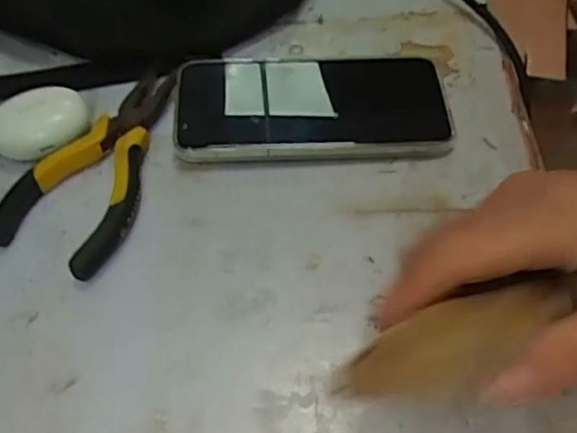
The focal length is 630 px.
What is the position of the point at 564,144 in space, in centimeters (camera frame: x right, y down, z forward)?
(51.3, -13.4, 120.2)

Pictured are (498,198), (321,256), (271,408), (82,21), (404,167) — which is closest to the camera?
(498,198)

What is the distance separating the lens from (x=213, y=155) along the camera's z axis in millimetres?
362

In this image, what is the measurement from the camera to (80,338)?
0.997 feet

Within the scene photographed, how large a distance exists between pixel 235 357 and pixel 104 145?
154 millimetres

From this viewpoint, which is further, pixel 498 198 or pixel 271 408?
pixel 271 408

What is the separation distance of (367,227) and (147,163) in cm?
13.5

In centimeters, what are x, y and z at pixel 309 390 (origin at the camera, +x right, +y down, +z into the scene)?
(1.0, 8.0, 28.9)

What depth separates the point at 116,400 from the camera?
287 mm

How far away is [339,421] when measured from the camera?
0.278 metres

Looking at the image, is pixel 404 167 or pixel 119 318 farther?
pixel 404 167

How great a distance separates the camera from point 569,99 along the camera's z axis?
1.124 metres

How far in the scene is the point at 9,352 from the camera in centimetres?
30.1

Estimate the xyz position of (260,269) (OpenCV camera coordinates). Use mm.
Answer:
(-15, 27, 325)

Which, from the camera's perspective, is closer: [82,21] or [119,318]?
[119,318]

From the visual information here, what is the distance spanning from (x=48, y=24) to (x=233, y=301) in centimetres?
23.9

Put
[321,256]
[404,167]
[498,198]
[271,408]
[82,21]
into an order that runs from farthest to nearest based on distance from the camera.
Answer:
[82,21] → [404,167] → [321,256] → [271,408] → [498,198]

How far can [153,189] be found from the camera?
35.5 centimetres

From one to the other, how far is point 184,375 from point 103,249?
8.2cm

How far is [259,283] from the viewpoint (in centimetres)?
32.0

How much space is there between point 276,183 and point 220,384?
124 millimetres

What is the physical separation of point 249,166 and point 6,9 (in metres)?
0.211

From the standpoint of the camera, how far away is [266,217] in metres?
0.347
